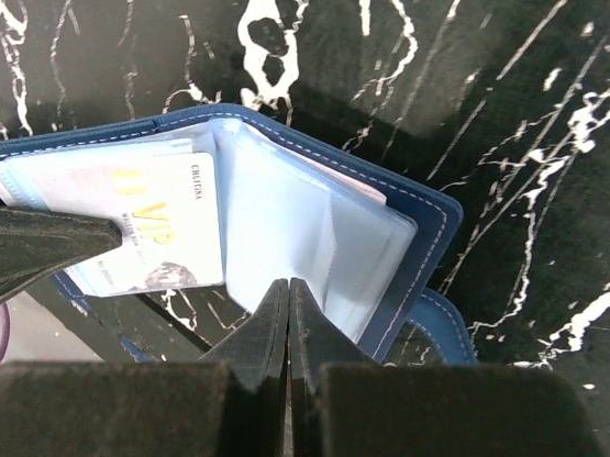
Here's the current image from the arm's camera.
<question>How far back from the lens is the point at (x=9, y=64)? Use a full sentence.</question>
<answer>In camera coordinates, the point at (x=9, y=64) has a depth of 9.3 in.</answer>
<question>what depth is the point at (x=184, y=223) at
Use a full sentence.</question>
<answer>From the look of it, the point at (x=184, y=223) is 6.2 in from the camera.</answer>
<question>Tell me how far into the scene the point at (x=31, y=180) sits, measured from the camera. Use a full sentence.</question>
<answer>The camera is separated from the point at (x=31, y=180) by 4.9 in.</answer>
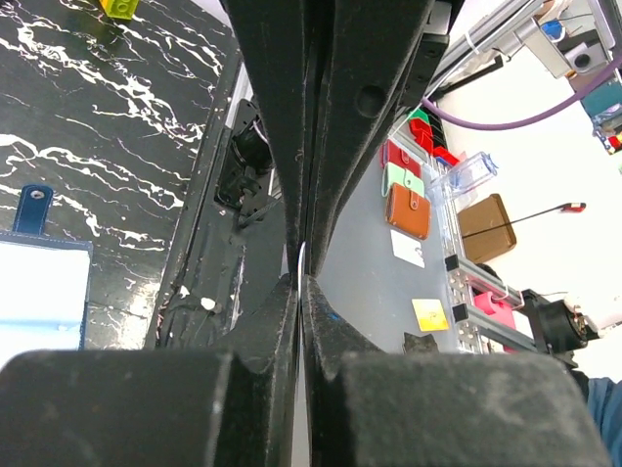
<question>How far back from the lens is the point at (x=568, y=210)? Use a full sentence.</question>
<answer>In camera coordinates, the point at (x=568, y=210) has a depth of 84.9 in.</answer>
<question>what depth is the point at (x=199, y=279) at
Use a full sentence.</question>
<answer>From the look of it, the point at (x=199, y=279) is 16.3 in from the camera.</answer>
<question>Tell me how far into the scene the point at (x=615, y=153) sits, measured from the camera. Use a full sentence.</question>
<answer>The camera is separated from the point at (x=615, y=153) by 86.5 in.</answer>
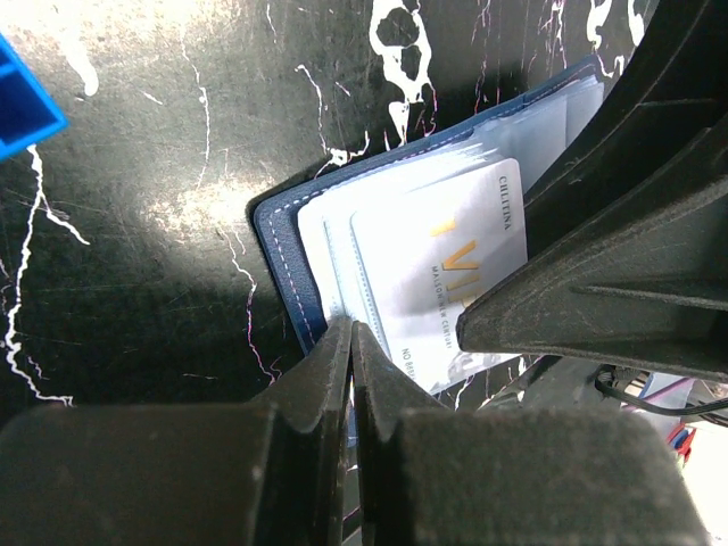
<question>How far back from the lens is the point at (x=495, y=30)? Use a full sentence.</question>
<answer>In camera coordinates, the point at (x=495, y=30) has a depth of 6.4 in.</answer>
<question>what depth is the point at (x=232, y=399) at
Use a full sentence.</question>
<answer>From the look of it, the point at (x=232, y=399) is 5.3 in from the camera.</answer>
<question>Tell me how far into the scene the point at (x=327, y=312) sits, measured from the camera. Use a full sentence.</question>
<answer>The camera is separated from the point at (x=327, y=312) by 5.6 in.</answer>
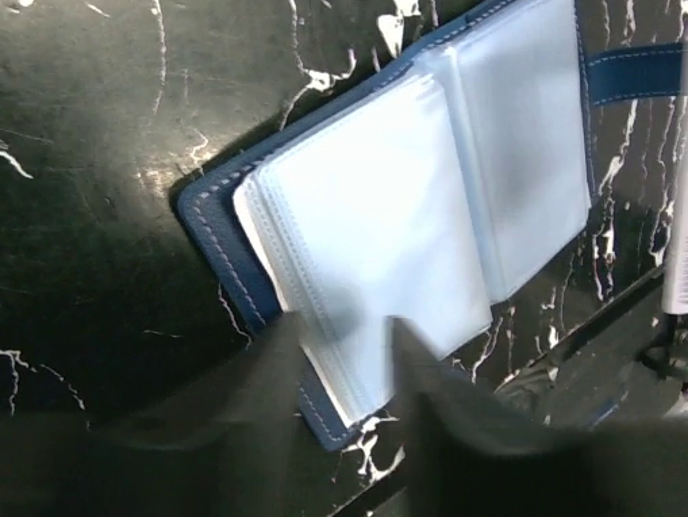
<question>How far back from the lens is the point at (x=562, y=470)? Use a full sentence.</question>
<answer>In camera coordinates, the point at (x=562, y=470) has a depth of 1.7 in.</answer>
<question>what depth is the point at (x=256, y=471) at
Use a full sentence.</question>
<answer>From the look of it, the point at (x=256, y=471) is 4.0 in from the camera.</answer>
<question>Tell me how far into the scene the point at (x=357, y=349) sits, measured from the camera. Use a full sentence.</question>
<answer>The camera is separated from the point at (x=357, y=349) by 6.7 in.</answer>
